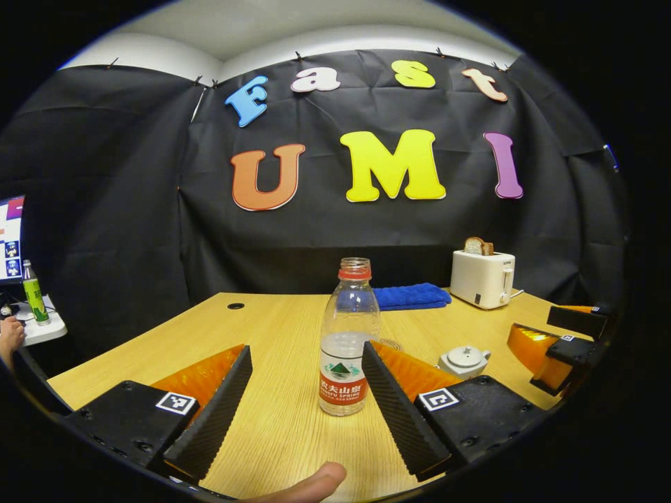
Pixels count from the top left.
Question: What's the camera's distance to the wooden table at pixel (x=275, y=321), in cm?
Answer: approximately 49.6cm

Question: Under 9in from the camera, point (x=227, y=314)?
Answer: no

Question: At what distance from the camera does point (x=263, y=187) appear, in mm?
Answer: approximately 740mm

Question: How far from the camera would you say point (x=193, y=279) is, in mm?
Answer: approximately 751mm

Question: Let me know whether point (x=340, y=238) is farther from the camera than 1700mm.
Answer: no

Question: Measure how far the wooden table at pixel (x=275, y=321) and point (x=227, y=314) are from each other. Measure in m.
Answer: approximately 0.145m

